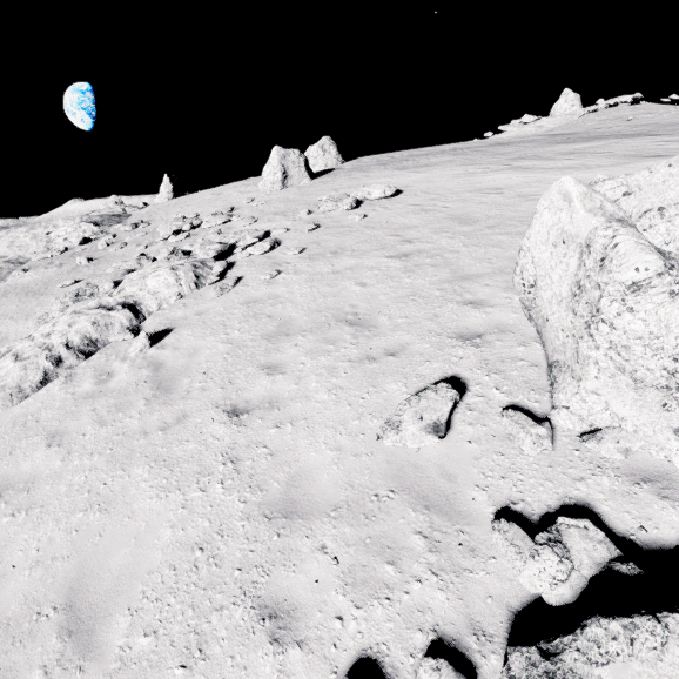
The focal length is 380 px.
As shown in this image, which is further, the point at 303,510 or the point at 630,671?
the point at 303,510

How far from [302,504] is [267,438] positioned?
1.36 meters

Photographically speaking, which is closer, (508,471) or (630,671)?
(630,671)

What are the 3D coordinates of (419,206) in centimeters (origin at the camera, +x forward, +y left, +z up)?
(1376, -293, 482)

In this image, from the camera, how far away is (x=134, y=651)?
12.5 feet

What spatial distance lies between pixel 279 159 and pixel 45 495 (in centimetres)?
2105

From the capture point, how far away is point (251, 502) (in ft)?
16.1

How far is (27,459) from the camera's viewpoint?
669 cm

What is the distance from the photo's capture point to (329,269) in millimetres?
10586

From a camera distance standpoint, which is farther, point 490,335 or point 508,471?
point 490,335

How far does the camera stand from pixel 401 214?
13.4 meters

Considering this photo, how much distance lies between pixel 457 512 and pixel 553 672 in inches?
63.5

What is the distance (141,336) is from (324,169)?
22580mm

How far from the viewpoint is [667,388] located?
3.91 m

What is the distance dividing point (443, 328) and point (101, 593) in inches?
249

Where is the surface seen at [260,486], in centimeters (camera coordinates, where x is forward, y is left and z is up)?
(507, 108, -201)

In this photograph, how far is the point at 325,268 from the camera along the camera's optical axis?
1071 centimetres

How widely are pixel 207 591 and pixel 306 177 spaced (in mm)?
23326

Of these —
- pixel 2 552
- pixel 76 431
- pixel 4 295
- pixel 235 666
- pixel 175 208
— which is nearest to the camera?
pixel 235 666

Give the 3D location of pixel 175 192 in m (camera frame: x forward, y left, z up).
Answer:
(40.73, 17.34, 15.60)

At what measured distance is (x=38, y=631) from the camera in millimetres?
4196

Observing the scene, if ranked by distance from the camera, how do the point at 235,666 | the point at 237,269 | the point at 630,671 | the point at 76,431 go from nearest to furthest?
the point at 630,671, the point at 235,666, the point at 76,431, the point at 237,269

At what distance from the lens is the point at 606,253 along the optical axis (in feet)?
13.1
